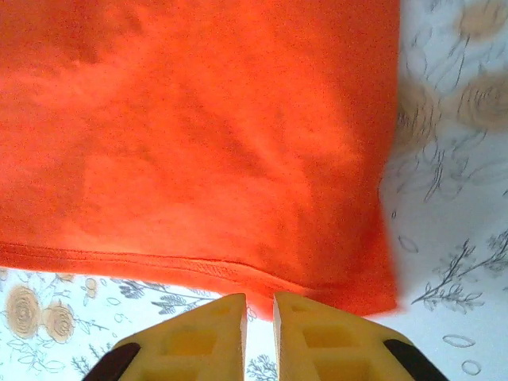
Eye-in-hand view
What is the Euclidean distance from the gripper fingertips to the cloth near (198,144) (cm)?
11.5
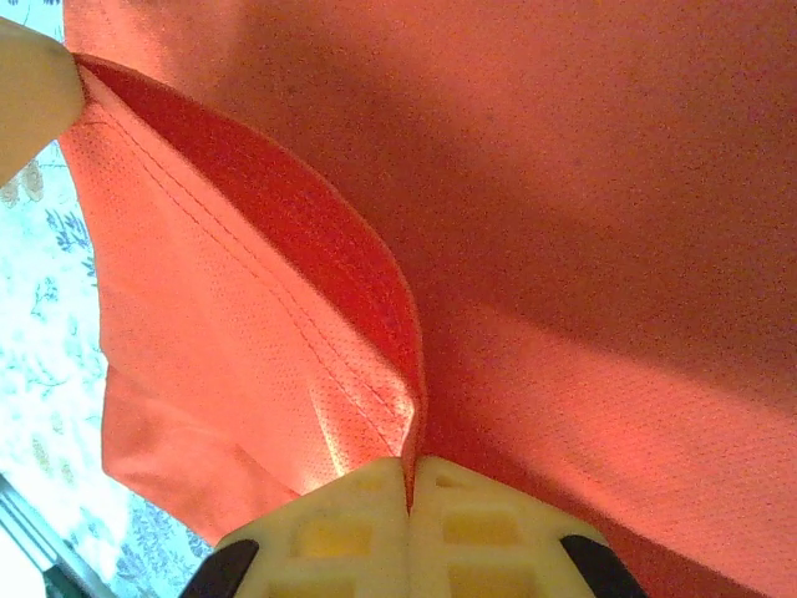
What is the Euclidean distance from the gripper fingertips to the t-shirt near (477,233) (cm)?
6.6
